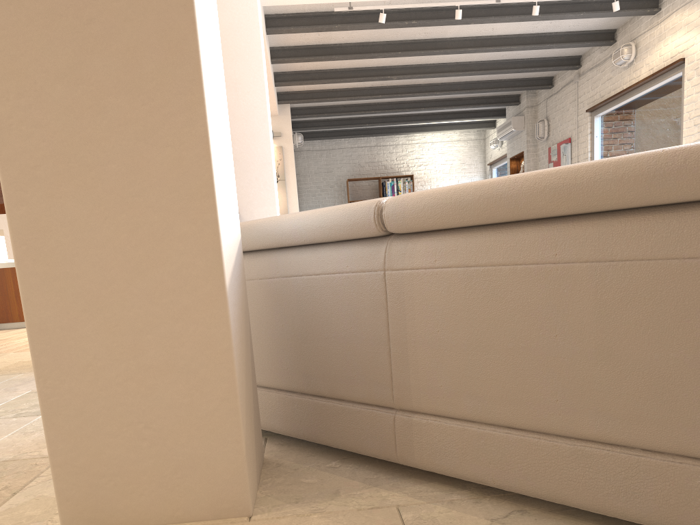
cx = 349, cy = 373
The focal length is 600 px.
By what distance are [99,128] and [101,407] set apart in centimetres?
60

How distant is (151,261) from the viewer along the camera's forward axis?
131 cm

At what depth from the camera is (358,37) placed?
6.68 meters

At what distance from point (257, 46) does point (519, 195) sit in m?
4.26

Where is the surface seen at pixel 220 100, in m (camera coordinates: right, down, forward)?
(-0.33, -0.70, 1.52)

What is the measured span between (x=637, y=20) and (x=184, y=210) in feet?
24.0

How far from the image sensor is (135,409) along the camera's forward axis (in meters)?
1.37

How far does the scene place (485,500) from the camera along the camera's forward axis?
1.43 metres

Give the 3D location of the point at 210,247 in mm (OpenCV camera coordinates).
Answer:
(-308, -279, 1314)

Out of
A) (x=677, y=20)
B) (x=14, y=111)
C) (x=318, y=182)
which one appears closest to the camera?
(x=14, y=111)

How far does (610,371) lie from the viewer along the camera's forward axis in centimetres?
113

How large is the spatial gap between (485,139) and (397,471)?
11941mm

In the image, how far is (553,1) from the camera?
6077 millimetres

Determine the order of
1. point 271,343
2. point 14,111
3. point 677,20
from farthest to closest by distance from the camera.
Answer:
point 677,20 > point 271,343 > point 14,111

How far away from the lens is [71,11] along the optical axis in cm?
121

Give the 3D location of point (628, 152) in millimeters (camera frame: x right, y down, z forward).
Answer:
(3356, -2660, 7179)

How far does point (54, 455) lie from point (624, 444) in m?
1.23

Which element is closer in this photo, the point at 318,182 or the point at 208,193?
the point at 208,193

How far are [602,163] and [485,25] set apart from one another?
21.7 ft

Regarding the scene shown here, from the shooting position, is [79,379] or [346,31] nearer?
[79,379]

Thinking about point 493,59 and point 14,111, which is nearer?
point 14,111

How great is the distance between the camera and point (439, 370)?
1.43m

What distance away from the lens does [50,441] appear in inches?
53.7
